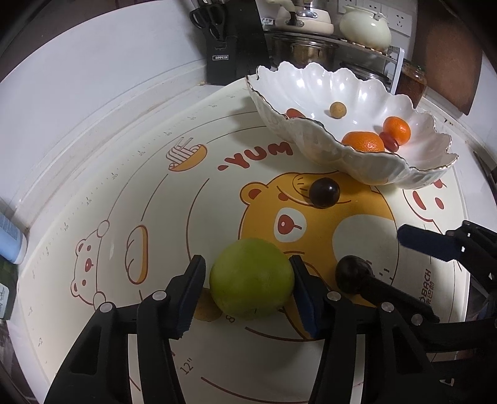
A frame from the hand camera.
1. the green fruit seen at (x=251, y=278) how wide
Around 4.6 cm.
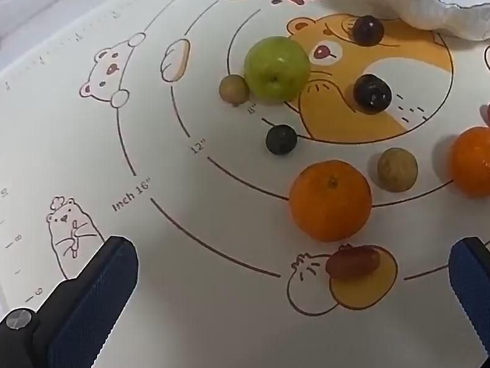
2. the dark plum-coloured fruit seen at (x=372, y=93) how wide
Around 3.0 cm.
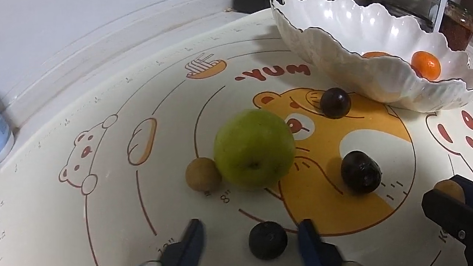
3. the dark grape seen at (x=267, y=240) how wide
Around 2.2 cm.
